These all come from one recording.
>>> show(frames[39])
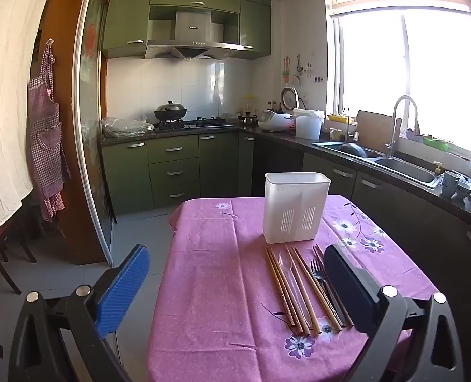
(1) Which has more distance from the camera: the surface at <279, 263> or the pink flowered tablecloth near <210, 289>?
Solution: the surface at <279, 263>
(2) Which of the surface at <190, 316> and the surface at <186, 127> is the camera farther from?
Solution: the surface at <186, 127>
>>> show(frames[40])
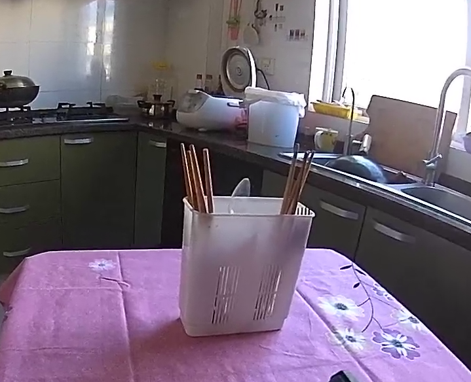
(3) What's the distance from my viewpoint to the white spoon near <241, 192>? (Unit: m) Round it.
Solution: 0.48m
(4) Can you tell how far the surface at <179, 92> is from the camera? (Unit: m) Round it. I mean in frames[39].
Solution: 2.07m
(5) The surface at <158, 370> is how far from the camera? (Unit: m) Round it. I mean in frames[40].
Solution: 0.38m
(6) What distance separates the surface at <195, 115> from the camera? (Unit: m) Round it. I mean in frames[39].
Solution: 2.24m
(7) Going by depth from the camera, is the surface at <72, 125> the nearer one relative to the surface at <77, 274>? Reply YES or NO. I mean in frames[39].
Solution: YES
